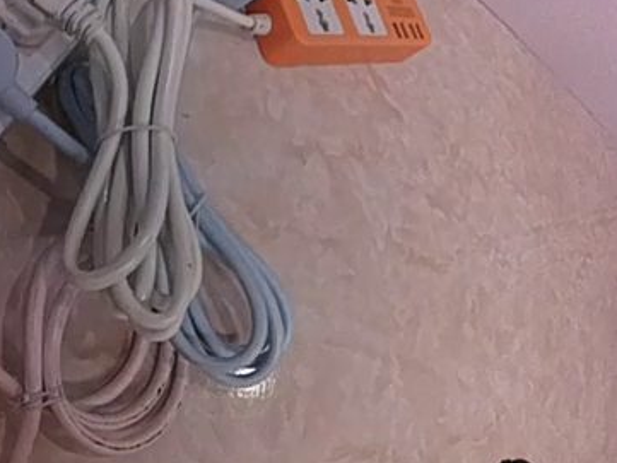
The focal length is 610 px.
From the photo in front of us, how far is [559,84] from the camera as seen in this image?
720 mm

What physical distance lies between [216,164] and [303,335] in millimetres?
109

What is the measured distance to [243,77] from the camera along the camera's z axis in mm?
354

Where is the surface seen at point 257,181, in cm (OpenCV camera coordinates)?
(-2.9, -2.8, 34.4)

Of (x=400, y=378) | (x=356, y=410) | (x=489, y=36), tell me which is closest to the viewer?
(x=356, y=410)

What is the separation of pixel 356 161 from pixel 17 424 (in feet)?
0.89

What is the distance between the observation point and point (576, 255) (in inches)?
24.98

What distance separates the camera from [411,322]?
0.41m

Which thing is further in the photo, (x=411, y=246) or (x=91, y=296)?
(x=411, y=246)

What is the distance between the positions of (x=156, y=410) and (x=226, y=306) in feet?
0.22

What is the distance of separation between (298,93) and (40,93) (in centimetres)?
17.3

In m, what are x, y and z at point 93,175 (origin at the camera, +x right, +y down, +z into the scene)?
(-0.082, -0.021, 0.220)

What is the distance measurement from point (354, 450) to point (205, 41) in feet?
0.85

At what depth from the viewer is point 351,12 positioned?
1.279ft

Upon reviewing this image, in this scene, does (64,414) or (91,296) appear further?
(91,296)

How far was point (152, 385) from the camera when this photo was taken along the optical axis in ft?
0.89

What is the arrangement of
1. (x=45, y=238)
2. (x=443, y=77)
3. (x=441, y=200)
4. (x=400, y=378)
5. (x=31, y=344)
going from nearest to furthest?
(x=31, y=344)
(x=45, y=238)
(x=400, y=378)
(x=441, y=200)
(x=443, y=77)

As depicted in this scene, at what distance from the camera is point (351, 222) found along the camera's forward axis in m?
0.39

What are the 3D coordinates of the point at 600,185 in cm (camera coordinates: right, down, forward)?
(39.2, -5.7, 74.5)

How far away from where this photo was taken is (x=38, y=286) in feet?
0.71

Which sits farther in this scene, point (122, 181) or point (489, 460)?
point (489, 460)

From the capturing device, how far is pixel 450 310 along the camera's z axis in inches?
17.53

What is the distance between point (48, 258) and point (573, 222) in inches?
23.06
